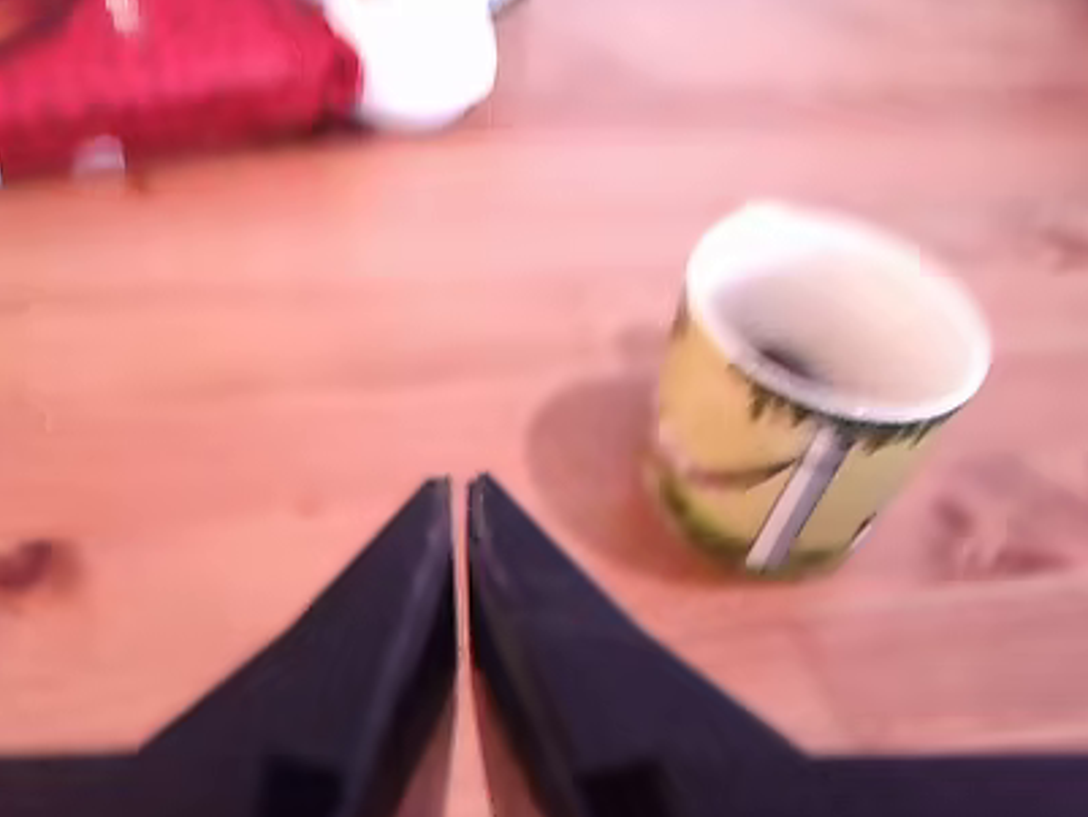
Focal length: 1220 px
how wide would u say the yellow-green mug at (x=823, y=343) is
Round it. -> around 3 inches
how big is the yellow-green mug at (x=823, y=343) lengthwise
Round it. -> around 4 inches
Find the distance between the yellow-green mug at (x=823, y=343) and the camera. Round it. -> around 15 inches
